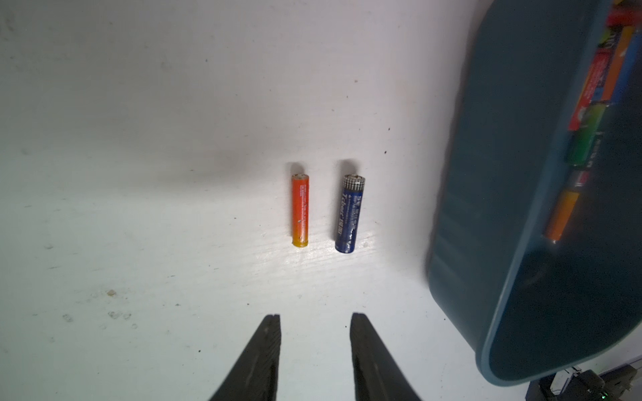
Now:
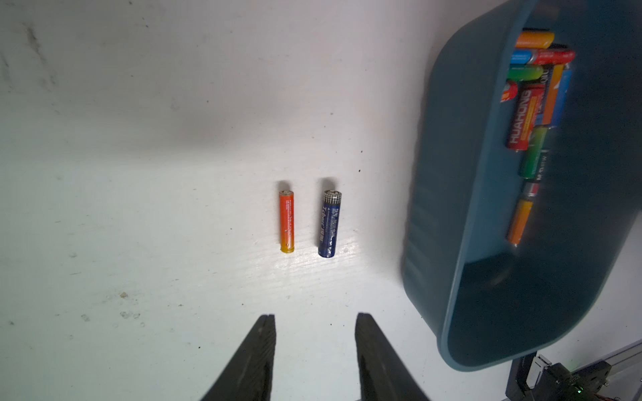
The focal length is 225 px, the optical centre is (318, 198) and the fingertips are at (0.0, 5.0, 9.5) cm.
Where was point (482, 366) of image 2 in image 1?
[523, 380]
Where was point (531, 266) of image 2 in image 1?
[571, 265]
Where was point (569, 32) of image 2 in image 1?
out of view
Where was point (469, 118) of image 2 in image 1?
[539, 79]
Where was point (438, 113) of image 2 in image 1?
[487, 80]
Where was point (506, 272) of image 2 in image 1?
[542, 272]
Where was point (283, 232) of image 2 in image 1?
[295, 223]
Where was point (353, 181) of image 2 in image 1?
[377, 164]
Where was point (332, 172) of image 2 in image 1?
[354, 154]
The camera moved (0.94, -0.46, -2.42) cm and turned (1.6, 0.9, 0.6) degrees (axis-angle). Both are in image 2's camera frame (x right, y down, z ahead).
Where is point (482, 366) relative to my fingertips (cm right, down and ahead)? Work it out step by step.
In image 1: (523, 380)
Lens distortion: small
With the camera's turn undone = (523, 380) rotated by (-1.6, -0.9, -0.6) degrees = (523, 386)
Disparity in x = 523 - 482 = 41 px
Pixels from centre = 523 - 318 = 205 px
Depth = (focal length × move right - pixels from centre × move ahead) / disparity = (225 × 0.94 - 205 × (-2.42)) / 41 = (211.5 - (-496.1)) / 41 = 707.6 / 41 = 17.3 cm
Right of the camera ≈ 12.7 cm
Down from the camera ≈ 12.2 cm
Offset = (right, down, depth) - fingertips = (12.7, 12.2, 17.3) - (0.0, 5.0, 9.5) = (12.7, 7.2, 7.8) cm
Is that point where the fingertips would close? no
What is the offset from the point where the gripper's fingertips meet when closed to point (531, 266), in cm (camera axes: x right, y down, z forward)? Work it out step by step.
In image 1: (571, 265)
Lens distortion: small
With the camera's turn undone = (571, 265) rotated by (-1.6, -0.9, -0.6) degrees = (566, 268)
Disparity in x = 566 - 531 = 35 px
Pixels from centre = 566 - 318 = 248 px
Depth = (focal length × move right - pixels from centre × move ahead) / disparity = (225 × 0.94 - 248 × (-2.42)) / 35 = (211.5 - (-600.16)) / 35 = 811.66 / 35 = 23.2 cm
Right of the camera ≈ 22.0 cm
Down from the camera ≈ 6.6 cm
Offset = (right, down, depth) - fingertips = (22.0, 6.6, 23.2) - (0.0, 5.0, 9.5) = (22.0, 1.6, 13.7) cm
Is that point where the fingertips would close? no
